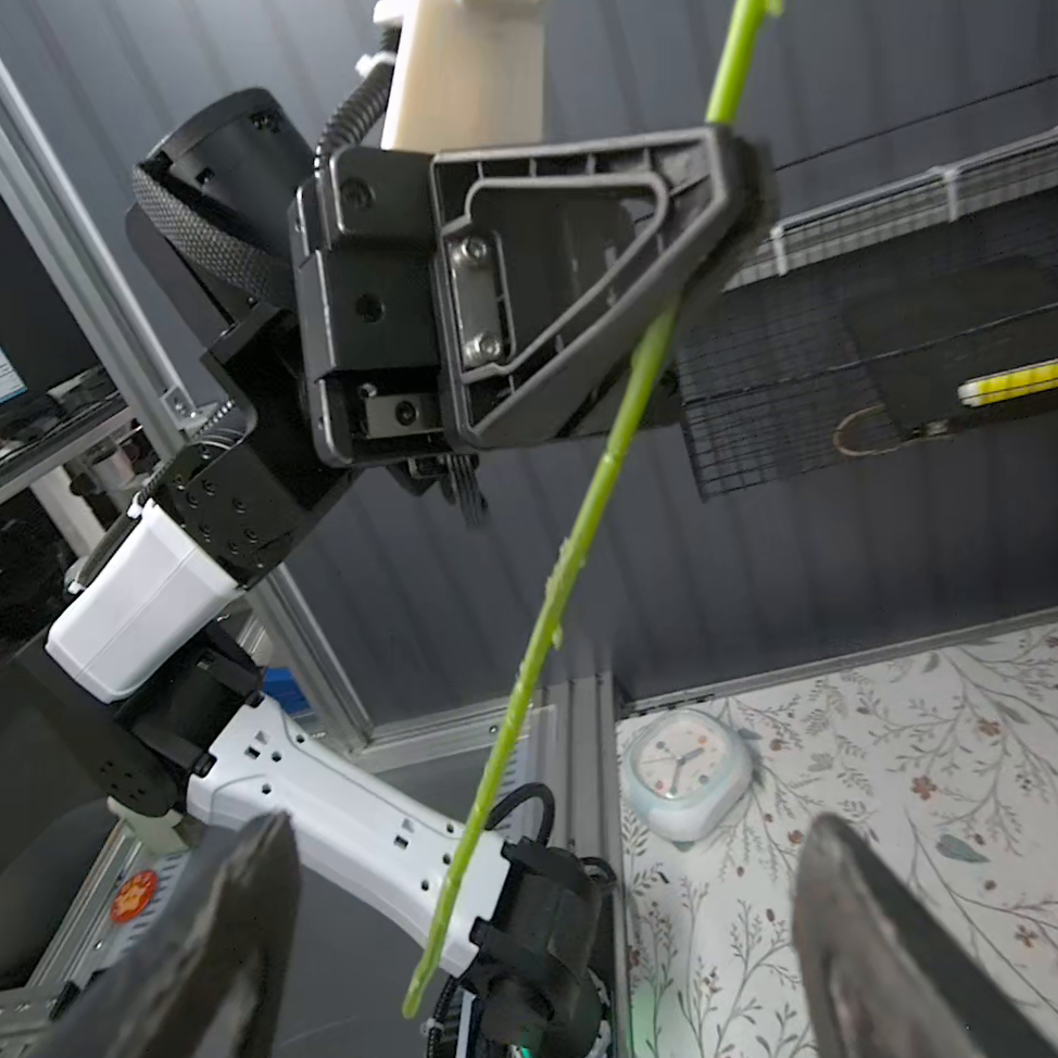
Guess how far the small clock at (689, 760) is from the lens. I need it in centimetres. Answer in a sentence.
Relative to the camera, the small clock at (689, 760) sits at a depth of 61.7 cm.
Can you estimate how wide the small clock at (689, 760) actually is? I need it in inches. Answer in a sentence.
From the image, the width of the small clock at (689, 760) is estimated at 4.0 in.
